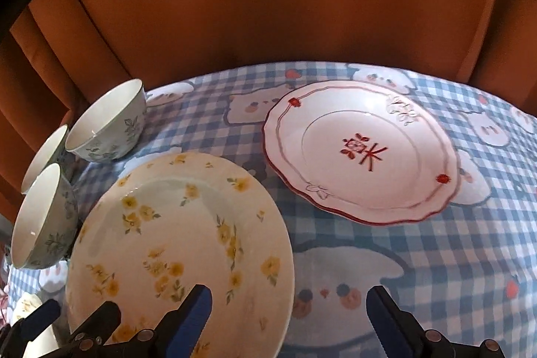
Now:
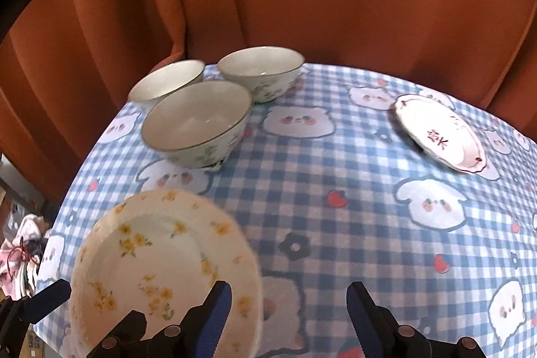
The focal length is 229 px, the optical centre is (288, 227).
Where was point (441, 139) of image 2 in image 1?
[371, 149]
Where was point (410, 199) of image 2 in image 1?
hidden
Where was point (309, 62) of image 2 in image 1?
[197, 76]
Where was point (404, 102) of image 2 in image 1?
[296, 100]
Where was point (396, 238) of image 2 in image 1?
out of view
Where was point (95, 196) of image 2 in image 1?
[22, 276]
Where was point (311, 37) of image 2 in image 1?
[190, 44]
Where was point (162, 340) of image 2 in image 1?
on the gripper
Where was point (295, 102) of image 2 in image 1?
[152, 147]
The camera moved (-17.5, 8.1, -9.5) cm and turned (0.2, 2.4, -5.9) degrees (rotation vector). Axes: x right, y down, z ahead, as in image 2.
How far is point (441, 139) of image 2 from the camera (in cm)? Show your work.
Same point in image 1: (371, 149)
Lens distortion: too large to triangulate
Depth ~ 29.5 cm
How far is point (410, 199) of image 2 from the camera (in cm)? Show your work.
Same point in image 1: hidden, so can't triangulate
Depth ~ 24.9 cm
